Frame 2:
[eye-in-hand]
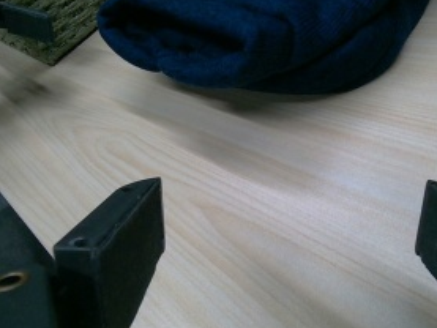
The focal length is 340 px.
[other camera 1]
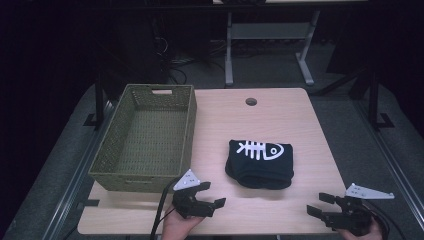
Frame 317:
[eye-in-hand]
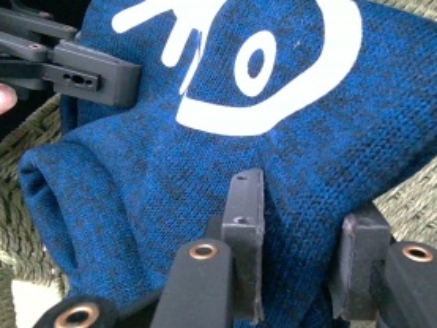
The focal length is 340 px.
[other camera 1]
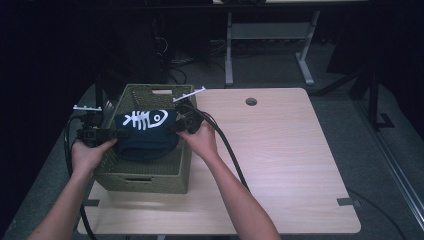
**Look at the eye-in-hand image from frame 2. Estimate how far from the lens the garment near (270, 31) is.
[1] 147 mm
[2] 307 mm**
[1] 147 mm

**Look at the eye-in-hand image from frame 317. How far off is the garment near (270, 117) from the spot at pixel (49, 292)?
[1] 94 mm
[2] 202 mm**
[2] 202 mm

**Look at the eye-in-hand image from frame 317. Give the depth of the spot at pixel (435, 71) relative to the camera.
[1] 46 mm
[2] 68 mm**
[2] 68 mm

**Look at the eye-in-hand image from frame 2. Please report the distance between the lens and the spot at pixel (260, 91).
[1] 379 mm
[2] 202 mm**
[2] 202 mm

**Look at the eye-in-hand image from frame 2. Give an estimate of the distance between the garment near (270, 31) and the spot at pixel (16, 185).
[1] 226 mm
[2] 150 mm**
[1] 226 mm

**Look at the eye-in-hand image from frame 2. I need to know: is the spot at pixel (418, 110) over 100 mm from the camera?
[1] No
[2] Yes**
[2] Yes

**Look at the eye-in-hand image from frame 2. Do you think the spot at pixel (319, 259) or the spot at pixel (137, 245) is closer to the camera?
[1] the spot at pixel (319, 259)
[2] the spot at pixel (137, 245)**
[2] the spot at pixel (137, 245)

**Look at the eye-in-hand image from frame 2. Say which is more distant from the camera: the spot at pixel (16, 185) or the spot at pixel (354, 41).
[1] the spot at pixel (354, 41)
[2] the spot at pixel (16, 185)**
[2] the spot at pixel (16, 185)

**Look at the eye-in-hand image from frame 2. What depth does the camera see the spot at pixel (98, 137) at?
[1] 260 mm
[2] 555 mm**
[1] 260 mm

